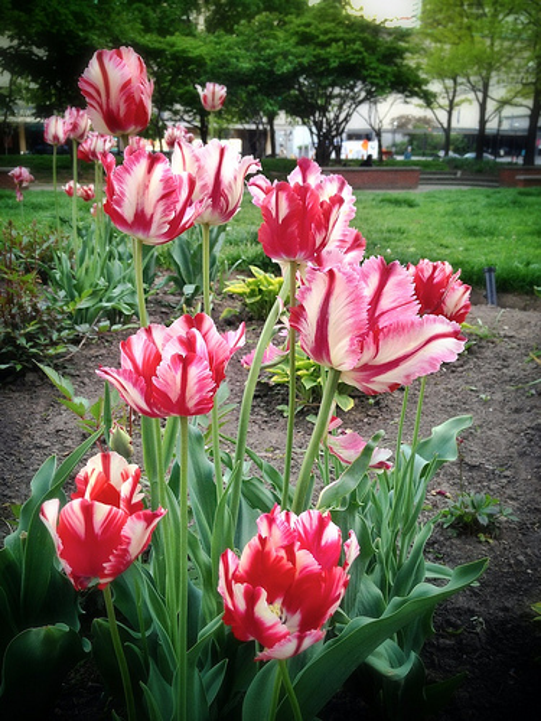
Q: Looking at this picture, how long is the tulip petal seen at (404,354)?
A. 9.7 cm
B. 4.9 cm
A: A.
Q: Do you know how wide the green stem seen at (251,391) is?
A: 0.8 cm
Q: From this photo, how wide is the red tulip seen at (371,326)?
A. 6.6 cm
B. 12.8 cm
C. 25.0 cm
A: B.
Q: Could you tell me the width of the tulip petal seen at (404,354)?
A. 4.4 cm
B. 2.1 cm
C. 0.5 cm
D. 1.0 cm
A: A.
